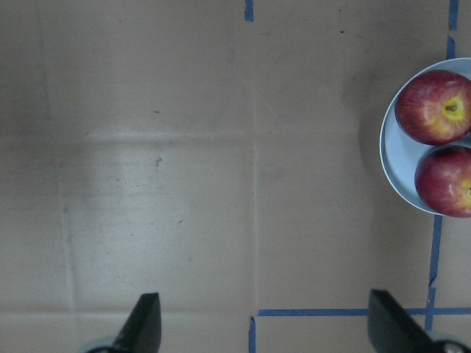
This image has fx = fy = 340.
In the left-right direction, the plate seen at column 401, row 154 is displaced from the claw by 180 mm to the right.
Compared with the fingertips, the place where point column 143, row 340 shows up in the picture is lower.
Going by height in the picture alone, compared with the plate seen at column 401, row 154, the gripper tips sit lower.
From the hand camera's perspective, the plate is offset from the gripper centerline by 60 mm up.
